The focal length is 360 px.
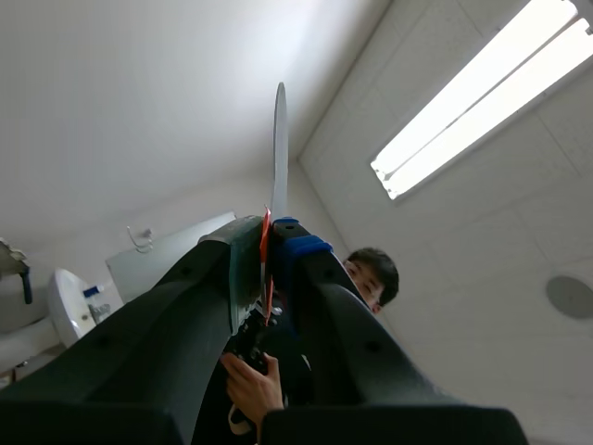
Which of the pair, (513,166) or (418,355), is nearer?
(513,166)

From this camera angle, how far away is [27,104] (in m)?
1.160

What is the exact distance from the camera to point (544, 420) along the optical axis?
172.0 cm

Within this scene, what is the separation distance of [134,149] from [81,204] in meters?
0.493

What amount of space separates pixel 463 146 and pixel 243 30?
966 millimetres

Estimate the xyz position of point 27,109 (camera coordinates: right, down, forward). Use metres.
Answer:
(-0.907, -0.364, 1.179)

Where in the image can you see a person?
(371,273)

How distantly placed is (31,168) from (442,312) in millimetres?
2087

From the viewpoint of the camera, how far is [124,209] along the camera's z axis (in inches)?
83.94

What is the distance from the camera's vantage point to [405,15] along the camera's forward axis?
56.44 inches

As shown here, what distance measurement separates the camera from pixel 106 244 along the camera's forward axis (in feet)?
7.254

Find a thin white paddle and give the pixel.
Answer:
(279, 149)

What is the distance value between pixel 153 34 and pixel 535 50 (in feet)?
3.947

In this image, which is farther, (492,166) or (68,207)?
(68,207)

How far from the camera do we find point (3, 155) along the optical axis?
130.9 cm

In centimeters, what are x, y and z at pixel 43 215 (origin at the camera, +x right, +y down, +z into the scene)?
(-128.8, -2.4, 177.8)

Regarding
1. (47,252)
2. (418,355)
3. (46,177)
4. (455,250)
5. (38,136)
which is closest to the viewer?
(38,136)

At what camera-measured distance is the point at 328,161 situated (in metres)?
2.325

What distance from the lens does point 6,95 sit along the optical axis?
1100mm
